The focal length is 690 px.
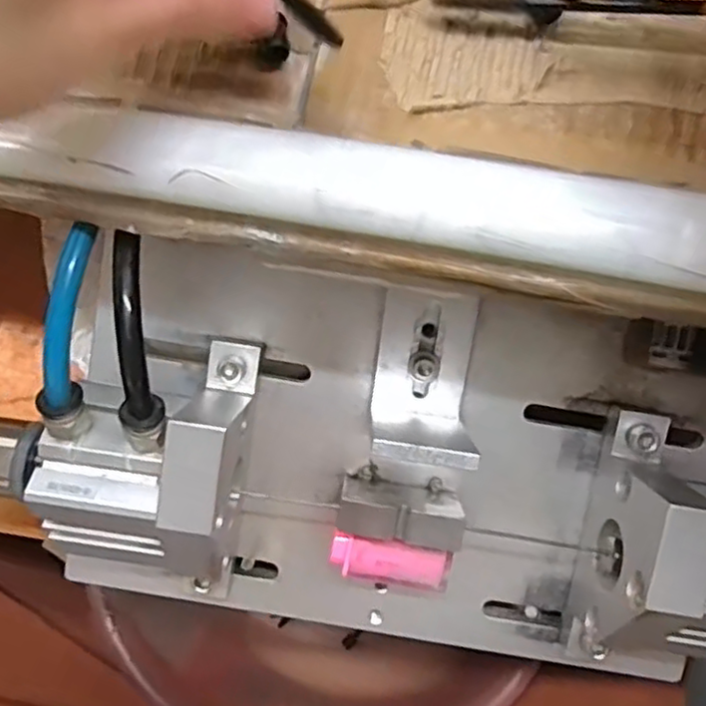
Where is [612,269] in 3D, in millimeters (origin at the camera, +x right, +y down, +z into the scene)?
(73, -23, 193)

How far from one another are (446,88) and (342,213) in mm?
57

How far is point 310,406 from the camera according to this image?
29.3cm

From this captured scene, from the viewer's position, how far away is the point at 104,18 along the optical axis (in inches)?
6.09

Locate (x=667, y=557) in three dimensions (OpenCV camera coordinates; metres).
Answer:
(0.105, 0.068, 0.228)

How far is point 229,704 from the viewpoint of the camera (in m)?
0.533

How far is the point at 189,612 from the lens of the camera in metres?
0.560

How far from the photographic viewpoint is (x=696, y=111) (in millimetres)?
209

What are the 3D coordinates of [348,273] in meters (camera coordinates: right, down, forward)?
(-0.001, -0.024, 0.211)

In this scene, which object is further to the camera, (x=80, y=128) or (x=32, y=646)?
(x=32, y=646)

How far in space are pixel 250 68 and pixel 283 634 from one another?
0.502 metres

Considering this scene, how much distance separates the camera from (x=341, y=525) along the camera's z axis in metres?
0.269

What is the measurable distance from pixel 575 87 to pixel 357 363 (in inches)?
5.27

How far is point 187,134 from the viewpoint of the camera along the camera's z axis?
20.0cm

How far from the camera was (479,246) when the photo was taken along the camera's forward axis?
0.639 feet

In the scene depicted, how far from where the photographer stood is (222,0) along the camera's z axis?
17.5 cm

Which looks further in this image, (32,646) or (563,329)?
(32,646)

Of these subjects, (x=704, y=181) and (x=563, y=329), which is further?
(x=563, y=329)

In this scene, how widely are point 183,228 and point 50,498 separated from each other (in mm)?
104

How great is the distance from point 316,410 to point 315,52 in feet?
0.465

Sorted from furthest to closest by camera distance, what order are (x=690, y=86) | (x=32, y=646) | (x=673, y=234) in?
(x=32, y=646) → (x=690, y=86) → (x=673, y=234)

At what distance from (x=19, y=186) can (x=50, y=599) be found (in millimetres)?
341

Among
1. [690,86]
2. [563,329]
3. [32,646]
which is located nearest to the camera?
[690,86]
